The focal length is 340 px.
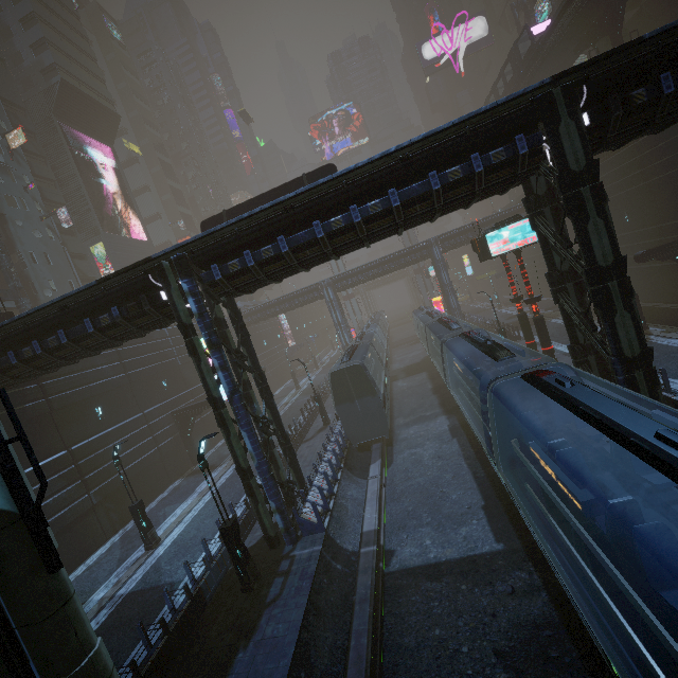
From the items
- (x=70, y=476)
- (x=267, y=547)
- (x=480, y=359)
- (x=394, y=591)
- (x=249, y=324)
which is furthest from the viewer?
(x=249, y=324)

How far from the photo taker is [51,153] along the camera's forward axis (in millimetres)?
41906

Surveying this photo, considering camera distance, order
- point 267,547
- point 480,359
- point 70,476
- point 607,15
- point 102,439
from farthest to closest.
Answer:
point 607,15
point 102,439
point 70,476
point 480,359
point 267,547

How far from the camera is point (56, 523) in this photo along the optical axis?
58.1ft

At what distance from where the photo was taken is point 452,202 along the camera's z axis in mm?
11469

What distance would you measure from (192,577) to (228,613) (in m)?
2.38

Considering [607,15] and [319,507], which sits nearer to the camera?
[319,507]

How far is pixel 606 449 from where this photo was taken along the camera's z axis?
23.0 feet

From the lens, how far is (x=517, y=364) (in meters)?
12.2

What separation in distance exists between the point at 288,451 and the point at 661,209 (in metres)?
29.6

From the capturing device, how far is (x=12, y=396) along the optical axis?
17703mm

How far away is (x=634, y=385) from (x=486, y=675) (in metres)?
9.17

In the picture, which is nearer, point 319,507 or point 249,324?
point 319,507

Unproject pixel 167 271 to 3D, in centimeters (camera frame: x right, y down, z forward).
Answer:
(-637, -251, 1262)

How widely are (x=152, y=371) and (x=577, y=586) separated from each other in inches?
1145

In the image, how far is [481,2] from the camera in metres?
65.6

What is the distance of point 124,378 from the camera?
24.8 m

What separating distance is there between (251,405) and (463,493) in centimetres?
1012

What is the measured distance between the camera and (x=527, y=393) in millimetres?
9398

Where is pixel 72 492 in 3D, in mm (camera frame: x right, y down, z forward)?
(-14884, 8551, 18938)

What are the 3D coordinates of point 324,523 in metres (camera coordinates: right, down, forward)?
(-0.59, 7.66, 14.04)

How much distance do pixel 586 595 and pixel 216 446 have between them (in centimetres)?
3094
